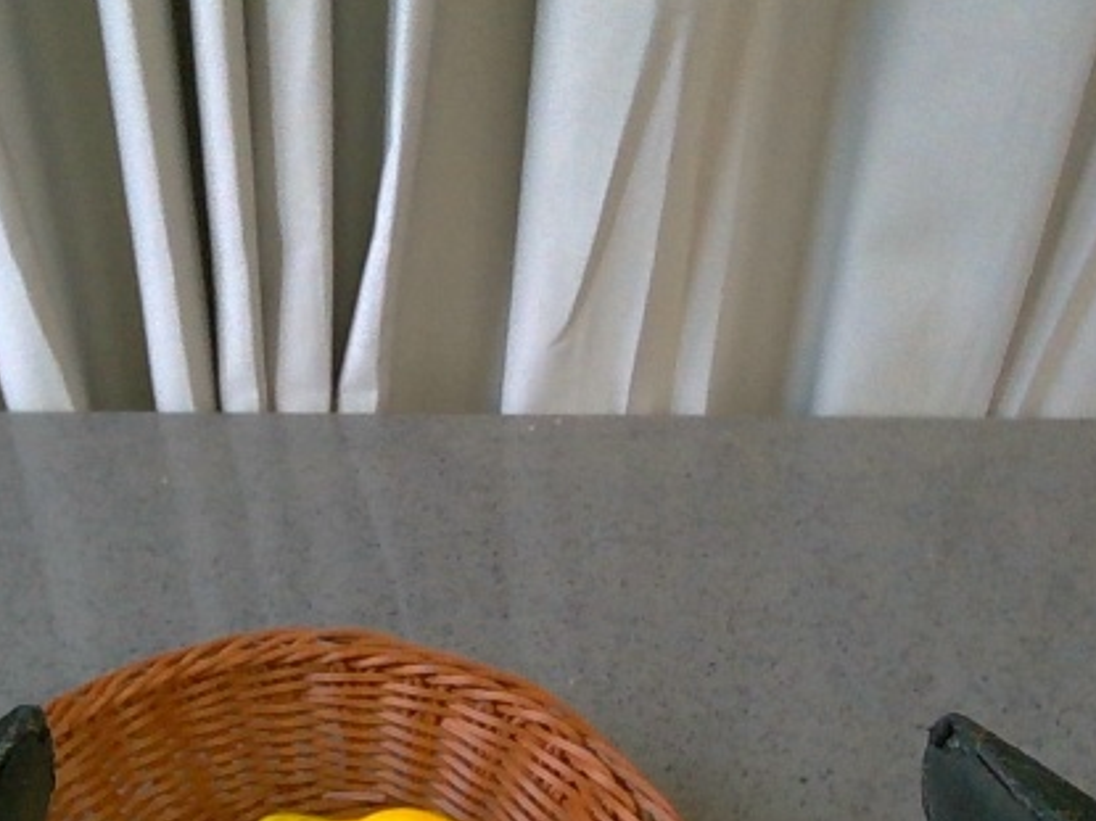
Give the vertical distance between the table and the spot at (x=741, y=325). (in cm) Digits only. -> 5.7
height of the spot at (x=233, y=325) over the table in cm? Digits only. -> 6.1
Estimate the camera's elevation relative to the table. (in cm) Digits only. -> 30.9
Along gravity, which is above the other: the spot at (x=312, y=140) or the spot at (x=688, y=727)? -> spot at (x=312, y=140)
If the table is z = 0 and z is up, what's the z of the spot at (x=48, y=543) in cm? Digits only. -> 0.0
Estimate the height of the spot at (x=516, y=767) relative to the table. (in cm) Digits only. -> 5.0
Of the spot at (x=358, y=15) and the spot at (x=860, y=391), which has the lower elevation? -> spot at (x=860, y=391)
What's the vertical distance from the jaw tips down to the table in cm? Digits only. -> 23.5
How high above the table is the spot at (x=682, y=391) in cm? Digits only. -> 1.6
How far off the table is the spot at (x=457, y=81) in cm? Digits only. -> 19.5
